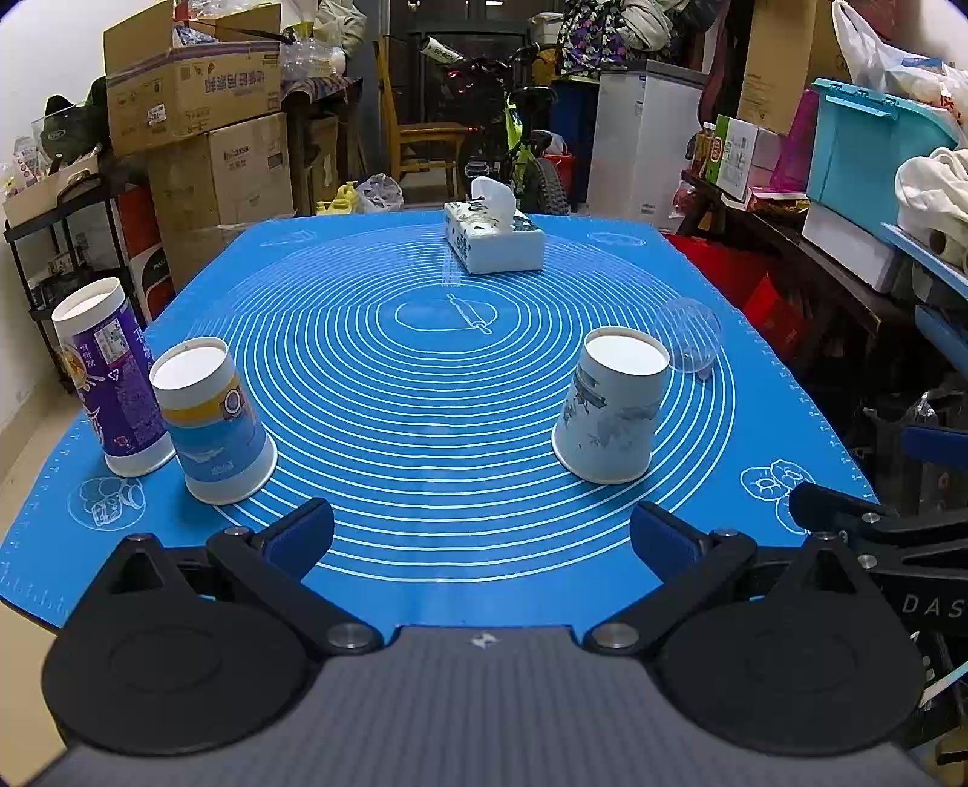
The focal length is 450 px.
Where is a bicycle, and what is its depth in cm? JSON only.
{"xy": [482, 97], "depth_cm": 140.6}
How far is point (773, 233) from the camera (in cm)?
79.8
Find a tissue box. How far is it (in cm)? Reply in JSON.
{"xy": [485, 250], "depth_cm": 48.1}
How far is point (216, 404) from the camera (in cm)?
21.5
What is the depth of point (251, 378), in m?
0.343
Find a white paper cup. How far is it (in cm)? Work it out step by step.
Location: (603, 435)
Endpoints: (592, 482), (627, 328)
Apparent size = √((627 − 592)² + (482 − 328)²) = 158 px
Physical size ≈ 9.7 cm
Distance from the camera = focal length × physical size / apparent size = 450 × 9.7 / 158 = 27.6 cm
